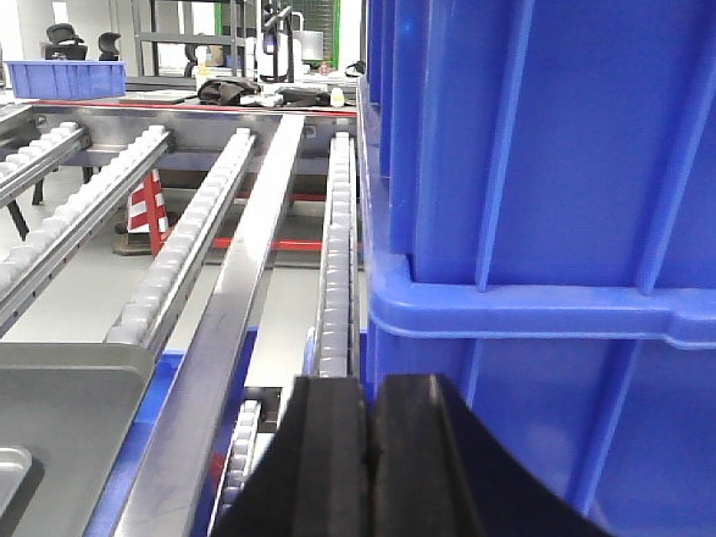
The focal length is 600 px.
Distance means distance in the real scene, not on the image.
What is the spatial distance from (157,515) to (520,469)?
0.822 feet

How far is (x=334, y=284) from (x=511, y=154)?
1.195 ft

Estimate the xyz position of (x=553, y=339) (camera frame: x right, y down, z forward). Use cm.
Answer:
(8.4, 3.1, 26.0)

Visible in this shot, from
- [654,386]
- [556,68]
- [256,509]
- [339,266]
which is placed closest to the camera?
[256,509]

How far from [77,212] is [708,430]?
697 mm

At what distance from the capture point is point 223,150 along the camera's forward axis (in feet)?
3.254

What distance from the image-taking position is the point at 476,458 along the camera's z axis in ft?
0.286

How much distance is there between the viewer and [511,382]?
0.270m

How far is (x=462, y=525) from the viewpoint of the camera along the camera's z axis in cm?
7.5

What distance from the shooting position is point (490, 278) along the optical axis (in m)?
0.254

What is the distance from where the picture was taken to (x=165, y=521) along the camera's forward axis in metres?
0.285

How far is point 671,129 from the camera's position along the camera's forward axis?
226mm

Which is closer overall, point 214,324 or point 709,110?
point 709,110

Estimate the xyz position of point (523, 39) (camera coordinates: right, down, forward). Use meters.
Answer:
(0.057, -0.079, 0.206)

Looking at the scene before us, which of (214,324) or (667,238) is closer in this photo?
(667,238)

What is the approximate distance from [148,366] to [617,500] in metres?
0.309

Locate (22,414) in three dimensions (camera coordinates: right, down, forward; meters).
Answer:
(-0.214, 0.093, 0.392)

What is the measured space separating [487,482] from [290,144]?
0.949m

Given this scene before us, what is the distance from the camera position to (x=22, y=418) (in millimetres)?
390

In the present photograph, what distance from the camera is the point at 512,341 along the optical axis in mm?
259

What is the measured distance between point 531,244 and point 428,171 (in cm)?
5.3

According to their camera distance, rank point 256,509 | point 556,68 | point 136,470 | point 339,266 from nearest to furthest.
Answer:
point 256,509 → point 556,68 → point 136,470 → point 339,266

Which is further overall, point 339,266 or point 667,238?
point 339,266
